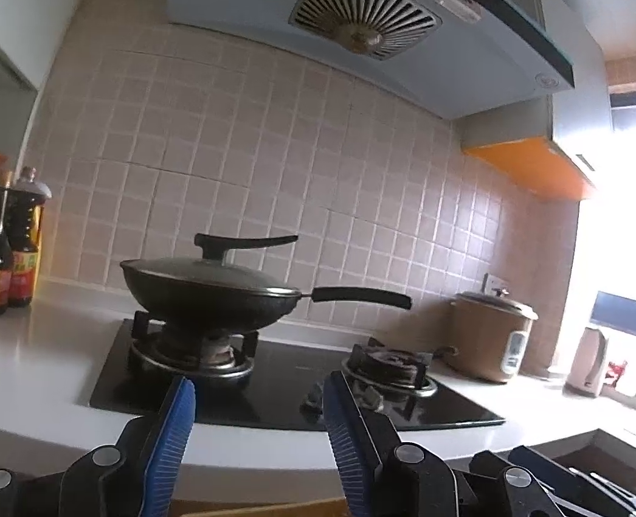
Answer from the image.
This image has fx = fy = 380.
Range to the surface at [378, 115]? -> ~103.1 cm
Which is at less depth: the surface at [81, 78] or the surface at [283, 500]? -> The surface at [283, 500]
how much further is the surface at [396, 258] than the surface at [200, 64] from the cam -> ~26.3 cm
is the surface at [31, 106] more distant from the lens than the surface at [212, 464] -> Yes
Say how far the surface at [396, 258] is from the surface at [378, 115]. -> ~41.8 cm
